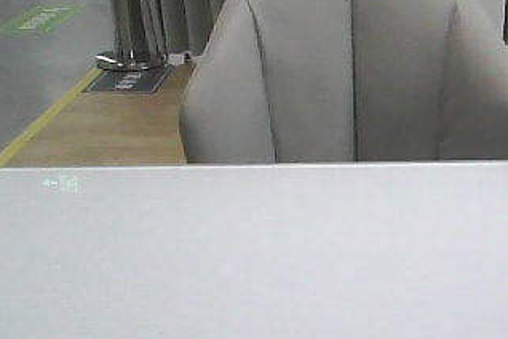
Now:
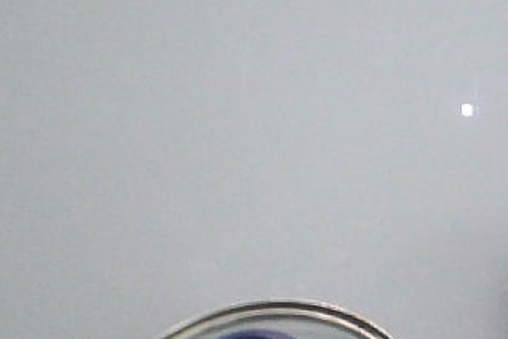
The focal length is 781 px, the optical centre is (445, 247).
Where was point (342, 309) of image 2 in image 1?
out of view
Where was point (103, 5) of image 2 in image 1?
[107, 224]
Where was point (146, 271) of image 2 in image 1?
out of view
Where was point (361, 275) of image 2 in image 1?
out of view
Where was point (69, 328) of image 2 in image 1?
out of view
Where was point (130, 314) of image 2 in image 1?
out of view
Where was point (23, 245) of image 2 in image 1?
out of view
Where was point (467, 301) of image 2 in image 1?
out of view
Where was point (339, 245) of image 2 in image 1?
out of view
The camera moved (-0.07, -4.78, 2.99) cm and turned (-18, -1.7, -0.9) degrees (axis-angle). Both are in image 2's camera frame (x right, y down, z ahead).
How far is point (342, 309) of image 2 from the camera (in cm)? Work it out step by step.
In image 1: out of view, so can't triangulate
Estimated depth ≈ 44.1 cm
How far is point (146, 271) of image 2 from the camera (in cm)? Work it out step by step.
In image 1: out of view, so can't triangulate
Estimated depth ≈ 46.3 cm
